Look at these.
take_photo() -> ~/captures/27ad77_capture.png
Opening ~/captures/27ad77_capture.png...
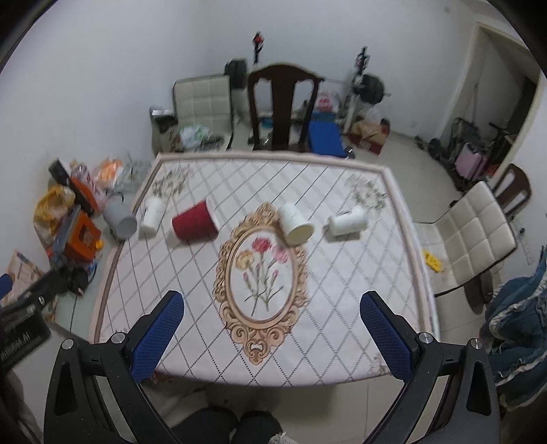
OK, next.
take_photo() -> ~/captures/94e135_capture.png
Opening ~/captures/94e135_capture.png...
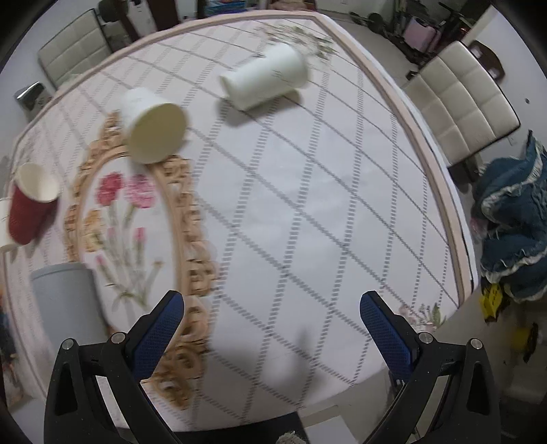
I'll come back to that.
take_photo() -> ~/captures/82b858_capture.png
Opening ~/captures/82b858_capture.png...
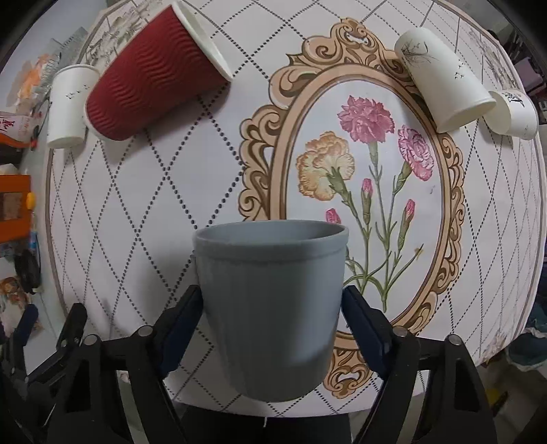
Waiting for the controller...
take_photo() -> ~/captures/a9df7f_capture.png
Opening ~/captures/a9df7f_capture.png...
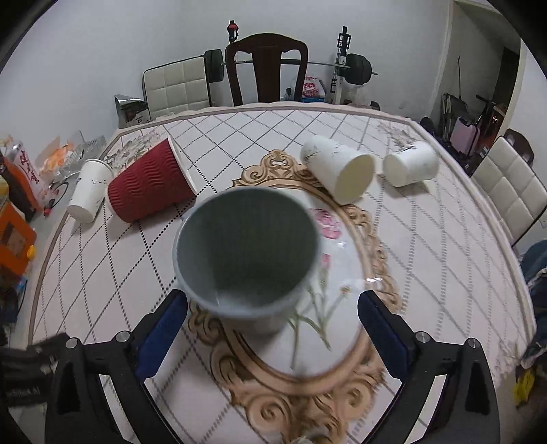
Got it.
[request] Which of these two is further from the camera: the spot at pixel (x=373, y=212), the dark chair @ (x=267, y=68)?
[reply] The dark chair @ (x=267, y=68).
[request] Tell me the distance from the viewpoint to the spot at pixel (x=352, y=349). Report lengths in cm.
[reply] 15.9 centimeters.
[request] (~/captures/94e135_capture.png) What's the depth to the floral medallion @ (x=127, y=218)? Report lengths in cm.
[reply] 19.4 centimeters.
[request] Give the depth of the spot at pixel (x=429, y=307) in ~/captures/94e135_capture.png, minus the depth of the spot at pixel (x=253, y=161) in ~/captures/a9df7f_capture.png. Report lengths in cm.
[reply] -10.4 centimeters.
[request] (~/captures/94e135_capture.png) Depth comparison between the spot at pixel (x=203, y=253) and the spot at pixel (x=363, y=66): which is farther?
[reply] The spot at pixel (x=363, y=66).
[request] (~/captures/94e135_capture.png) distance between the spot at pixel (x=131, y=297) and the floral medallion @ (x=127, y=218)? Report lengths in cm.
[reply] 8.7 centimeters.
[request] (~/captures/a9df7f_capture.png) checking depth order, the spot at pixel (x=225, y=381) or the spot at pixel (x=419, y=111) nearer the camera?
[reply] The spot at pixel (x=225, y=381).
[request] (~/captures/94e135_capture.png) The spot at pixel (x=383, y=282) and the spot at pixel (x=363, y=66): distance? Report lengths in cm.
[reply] 35.8 centimeters.
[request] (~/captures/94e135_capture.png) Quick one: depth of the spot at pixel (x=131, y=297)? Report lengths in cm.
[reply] 18.3 centimeters.
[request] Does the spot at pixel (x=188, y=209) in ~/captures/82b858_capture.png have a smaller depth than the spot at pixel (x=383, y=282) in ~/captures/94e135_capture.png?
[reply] Yes.
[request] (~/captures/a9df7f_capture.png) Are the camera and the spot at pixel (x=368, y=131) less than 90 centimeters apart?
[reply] Yes.
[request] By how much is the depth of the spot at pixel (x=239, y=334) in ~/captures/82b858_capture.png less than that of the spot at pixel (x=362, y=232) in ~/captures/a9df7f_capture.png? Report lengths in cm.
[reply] 15.0 centimeters.
